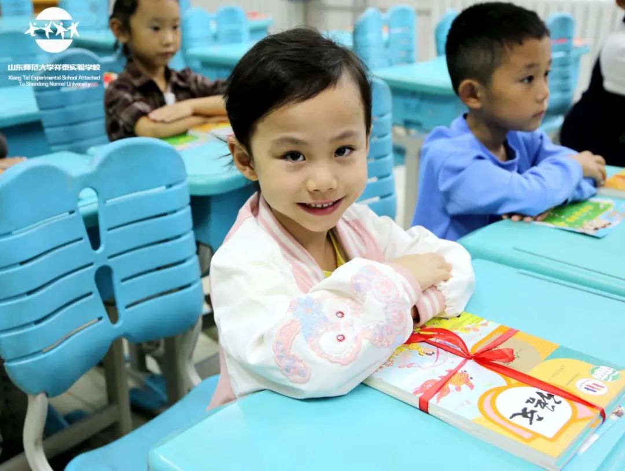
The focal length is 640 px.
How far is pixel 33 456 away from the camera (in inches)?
43.3

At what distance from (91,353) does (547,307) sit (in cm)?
78

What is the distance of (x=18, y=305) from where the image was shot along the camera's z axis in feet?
3.26

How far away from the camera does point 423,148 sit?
5.12 feet

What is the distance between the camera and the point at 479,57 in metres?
1.47

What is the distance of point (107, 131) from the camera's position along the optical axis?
6.79 feet

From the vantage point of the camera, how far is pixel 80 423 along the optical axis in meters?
1.47

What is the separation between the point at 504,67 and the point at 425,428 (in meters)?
1.00

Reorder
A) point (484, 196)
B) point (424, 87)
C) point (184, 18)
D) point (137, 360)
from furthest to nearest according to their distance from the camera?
point (184, 18)
point (424, 87)
point (137, 360)
point (484, 196)

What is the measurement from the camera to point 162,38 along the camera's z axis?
206cm

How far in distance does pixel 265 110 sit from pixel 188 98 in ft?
4.67

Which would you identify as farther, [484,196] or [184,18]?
[184,18]

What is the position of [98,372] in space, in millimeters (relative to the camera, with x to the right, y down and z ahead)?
(-688, 440, 2039)

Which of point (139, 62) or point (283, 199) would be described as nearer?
point (283, 199)

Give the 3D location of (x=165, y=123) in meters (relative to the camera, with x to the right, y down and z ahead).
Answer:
(-0.45, -0.34, 1.93)

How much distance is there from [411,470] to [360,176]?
1.39 ft

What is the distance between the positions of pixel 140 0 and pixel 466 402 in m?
1.79

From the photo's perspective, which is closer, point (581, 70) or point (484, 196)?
point (484, 196)

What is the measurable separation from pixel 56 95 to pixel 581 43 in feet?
10.3

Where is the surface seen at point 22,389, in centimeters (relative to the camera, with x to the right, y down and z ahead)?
(-49, 26, 107)

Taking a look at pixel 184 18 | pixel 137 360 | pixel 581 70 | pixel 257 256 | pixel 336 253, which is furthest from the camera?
pixel 581 70

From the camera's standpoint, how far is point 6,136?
2254 mm

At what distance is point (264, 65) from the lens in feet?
2.76
